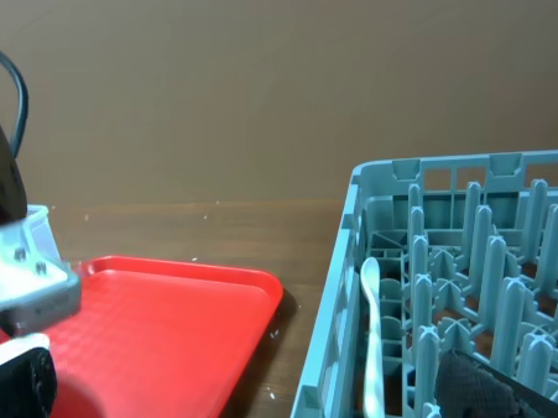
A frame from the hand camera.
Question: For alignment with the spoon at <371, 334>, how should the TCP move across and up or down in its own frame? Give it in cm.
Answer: Shift 9.1 cm right and 12.6 cm down.

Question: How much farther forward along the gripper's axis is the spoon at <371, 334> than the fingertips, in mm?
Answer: Estimated 161 mm.

